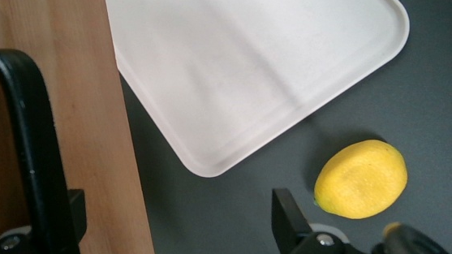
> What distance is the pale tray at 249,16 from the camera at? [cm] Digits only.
32.6
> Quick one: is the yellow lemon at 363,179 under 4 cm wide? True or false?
false
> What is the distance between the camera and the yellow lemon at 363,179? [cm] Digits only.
26.7
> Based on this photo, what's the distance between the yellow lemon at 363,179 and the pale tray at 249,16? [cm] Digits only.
18.6
